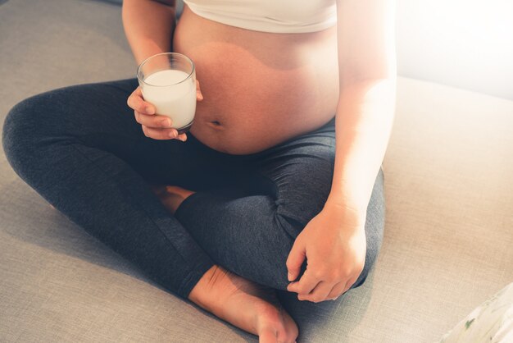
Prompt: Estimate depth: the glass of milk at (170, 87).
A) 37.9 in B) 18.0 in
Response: A

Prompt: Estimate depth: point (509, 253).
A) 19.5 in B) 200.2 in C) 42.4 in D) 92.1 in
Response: C

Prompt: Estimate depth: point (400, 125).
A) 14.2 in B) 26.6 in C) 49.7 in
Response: C

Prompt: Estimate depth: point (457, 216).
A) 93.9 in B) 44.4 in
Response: B

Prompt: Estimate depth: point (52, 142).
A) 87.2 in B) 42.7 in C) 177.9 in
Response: B

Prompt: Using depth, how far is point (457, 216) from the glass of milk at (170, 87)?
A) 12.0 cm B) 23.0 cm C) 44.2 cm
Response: C

